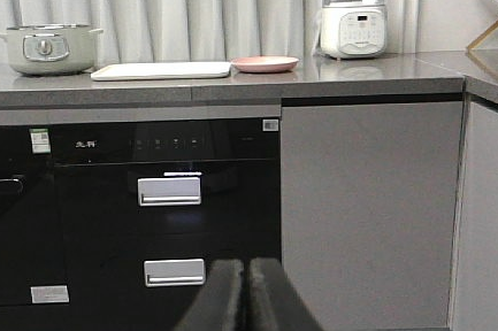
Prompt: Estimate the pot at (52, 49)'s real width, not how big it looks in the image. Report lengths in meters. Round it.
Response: The width across the pot at (52, 49) works out to 0.14 m.

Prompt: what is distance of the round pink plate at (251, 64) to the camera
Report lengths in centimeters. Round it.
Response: The depth of the round pink plate at (251, 64) is 158 cm.

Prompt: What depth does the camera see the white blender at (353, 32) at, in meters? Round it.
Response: From where the picture was taken, the white blender at (353, 32) is about 1.70 m away.

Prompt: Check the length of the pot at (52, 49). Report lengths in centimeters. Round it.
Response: The actual length of the pot at (52, 49) is close to 24 cm.

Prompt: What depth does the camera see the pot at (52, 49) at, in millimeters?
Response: The distance from the camera to the pot at (52, 49) is 1609 mm.

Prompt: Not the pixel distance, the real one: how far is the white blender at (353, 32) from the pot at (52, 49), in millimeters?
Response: From the white blender at (353, 32) to the pot at (52, 49) it is 877 mm.

